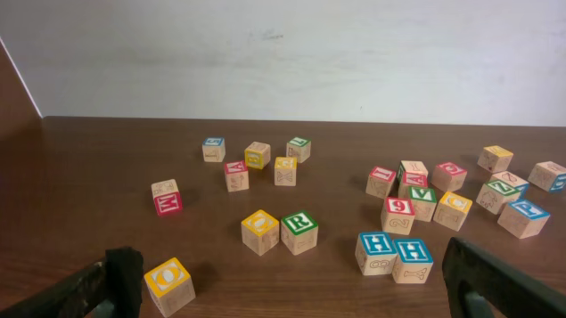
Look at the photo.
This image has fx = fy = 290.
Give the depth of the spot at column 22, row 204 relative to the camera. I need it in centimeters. About 38.7 centimetres.
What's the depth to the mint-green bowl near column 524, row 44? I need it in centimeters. Not in frame.
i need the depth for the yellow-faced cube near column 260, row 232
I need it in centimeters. About 30.4 centimetres.
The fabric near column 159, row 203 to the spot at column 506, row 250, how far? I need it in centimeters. No fabric visible.
